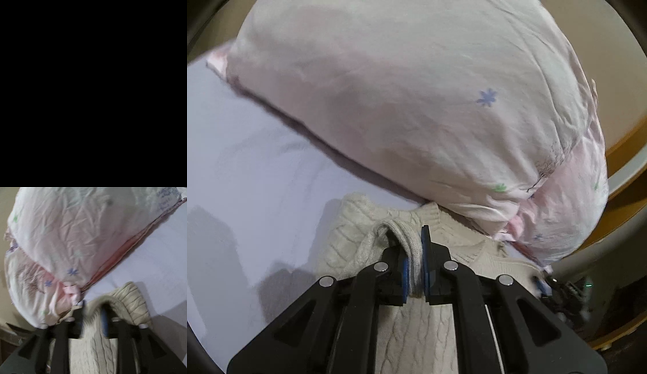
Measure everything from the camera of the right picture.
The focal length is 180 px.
Which object lies further away from the lens, point <283, 227> or point <362, 282>?
point <283, 227>
Quick check: how far is the large white-and-pink pillow at <417, 101> from point <283, 227> (centimeters)?
13.1 centimetres
I want to know how far the large white-and-pink pillow at <417, 101> is from the camera. [centimeters]
11.6 centimetres
Range to point <342, 146> (centimeters)?
14.1 centimetres
Tell me the distance from the viewpoint to point <476, 87>. [centimeters]
11.8 centimetres
Given point <409, 74> and point <561, 134>, return the one farther from the camera.
point <561, 134>
what is distance of point <367, 209> to the camera
[centimeters]
14.0 centimetres
